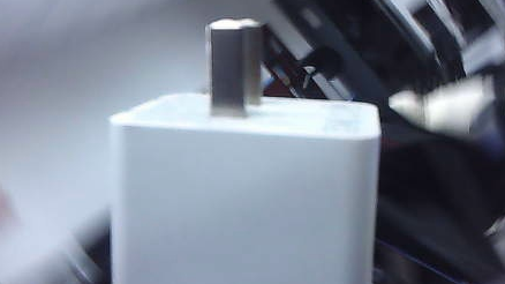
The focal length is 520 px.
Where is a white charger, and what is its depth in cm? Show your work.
Position in the image: (246, 236)
Endpoints: (115, 197), (375, 197)
Span in the image = 375 - 115 = 260 px
Real span ≈ 4.2 cm
Distance from the camera = focal length * real span / span in the image = 520 * 4.2 / 260 = 8.4 cm
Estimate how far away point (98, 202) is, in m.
3.468
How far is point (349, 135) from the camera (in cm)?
8.2
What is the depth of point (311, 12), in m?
5.359
